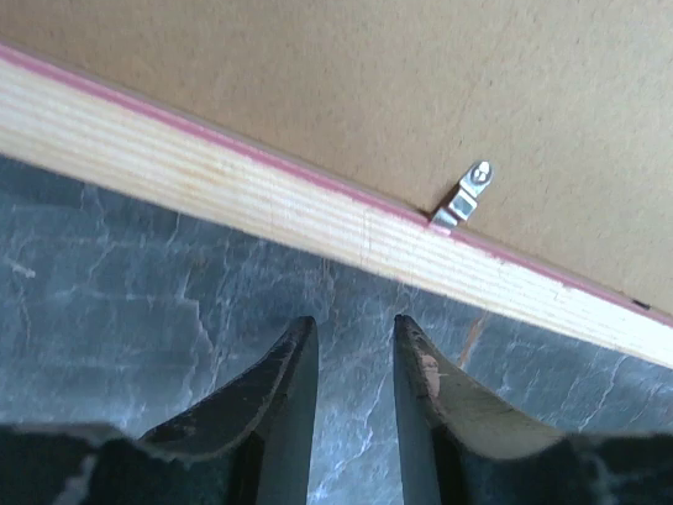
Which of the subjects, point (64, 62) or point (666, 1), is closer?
point (64, 62)

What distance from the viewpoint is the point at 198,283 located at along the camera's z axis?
137mm

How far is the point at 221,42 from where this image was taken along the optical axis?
103 millimetres

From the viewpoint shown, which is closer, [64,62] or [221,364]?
[64,62]

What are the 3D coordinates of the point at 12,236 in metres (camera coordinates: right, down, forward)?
(-0.069, -0.003, 0.117)

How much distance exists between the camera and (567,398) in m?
0.22

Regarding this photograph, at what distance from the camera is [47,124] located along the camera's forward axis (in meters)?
0.09

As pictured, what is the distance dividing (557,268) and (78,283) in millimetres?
134

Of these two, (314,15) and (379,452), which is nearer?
(314,15)

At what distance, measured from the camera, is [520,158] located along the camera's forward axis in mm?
139

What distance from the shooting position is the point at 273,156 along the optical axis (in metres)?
0.12

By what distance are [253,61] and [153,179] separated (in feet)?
0.10

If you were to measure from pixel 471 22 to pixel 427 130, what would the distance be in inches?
0.99

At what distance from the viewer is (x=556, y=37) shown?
0.13 metres

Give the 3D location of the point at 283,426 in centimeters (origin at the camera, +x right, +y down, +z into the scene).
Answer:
(-0.8, 2.6, 7.8)

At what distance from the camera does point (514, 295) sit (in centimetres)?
14.8

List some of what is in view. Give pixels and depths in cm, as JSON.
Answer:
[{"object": "small metal clip", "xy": [463, 198], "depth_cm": 13.8}]

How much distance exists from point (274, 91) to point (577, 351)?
0.16m
